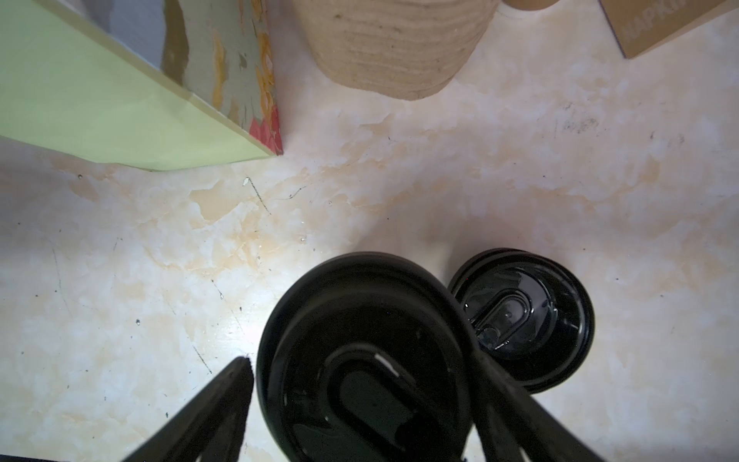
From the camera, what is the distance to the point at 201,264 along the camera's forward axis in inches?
8.55

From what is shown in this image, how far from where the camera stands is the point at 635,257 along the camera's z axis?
20.4 centimetres

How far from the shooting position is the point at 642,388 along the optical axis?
0.204 metres

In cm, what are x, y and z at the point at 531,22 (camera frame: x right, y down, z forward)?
(13.8, -14.6, 20.6)

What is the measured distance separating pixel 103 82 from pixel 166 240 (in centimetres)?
16.3

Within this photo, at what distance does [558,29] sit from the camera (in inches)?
8.08

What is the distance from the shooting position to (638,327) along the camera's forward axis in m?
0.204

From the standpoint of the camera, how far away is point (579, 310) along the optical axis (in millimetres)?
184

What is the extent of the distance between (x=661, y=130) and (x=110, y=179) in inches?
17.72

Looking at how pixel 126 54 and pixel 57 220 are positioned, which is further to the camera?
pixel 57 220

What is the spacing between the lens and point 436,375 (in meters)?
0.089

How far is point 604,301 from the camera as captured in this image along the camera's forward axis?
0.672 ft

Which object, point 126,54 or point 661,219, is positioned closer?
point 126,54

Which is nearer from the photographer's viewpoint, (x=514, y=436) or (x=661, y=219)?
(x=514, y=436)

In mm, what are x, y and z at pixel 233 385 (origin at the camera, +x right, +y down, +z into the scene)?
(-40, 49, 82)

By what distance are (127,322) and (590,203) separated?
1.284ft

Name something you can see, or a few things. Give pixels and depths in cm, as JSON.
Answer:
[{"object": "loose flat black plastic lid", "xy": [528, 319], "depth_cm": 19.4}]

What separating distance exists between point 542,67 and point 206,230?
0.300 meters
